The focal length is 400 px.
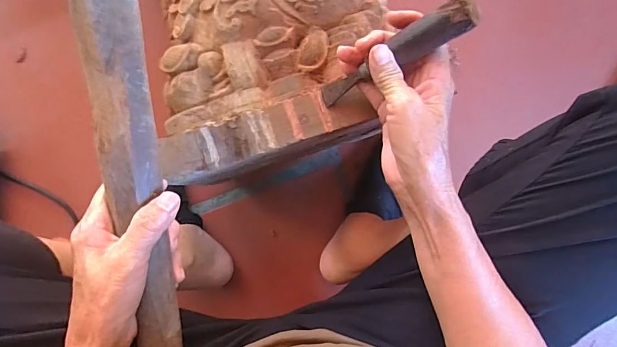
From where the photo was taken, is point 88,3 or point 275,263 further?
point 275,263

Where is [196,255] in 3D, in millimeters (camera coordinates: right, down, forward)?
(-144, 107, 524)

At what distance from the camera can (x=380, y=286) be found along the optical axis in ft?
1.242

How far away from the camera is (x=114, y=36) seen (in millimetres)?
287

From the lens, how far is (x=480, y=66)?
59.3 cm

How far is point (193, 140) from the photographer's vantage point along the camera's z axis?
0.379 m

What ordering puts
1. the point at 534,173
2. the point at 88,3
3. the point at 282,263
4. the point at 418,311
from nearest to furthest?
the point at 88,3 < the point at 534,173 < the point at 418,311 < the point at 282,263

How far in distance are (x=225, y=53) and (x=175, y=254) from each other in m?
0.194

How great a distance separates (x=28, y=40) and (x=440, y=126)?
623 mm

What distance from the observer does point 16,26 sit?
61.3cm

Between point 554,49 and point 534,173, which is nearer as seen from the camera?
point 534,173

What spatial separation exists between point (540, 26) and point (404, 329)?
0.511m

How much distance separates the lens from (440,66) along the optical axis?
306 millimetres

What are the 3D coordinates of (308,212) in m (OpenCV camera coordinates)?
(0.001, 0.059, 0.599)

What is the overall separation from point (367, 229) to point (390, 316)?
0.150m

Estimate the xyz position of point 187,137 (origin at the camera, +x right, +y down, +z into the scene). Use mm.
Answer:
(-112, -34, 379)

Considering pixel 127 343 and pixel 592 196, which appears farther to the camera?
pixel 127 343

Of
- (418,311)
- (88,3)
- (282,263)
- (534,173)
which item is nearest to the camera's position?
(88,3)

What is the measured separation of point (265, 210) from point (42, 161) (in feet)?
1.109

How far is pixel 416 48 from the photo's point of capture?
0.305 meters

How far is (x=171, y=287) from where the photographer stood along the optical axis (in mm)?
329

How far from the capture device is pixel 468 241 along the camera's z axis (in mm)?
298
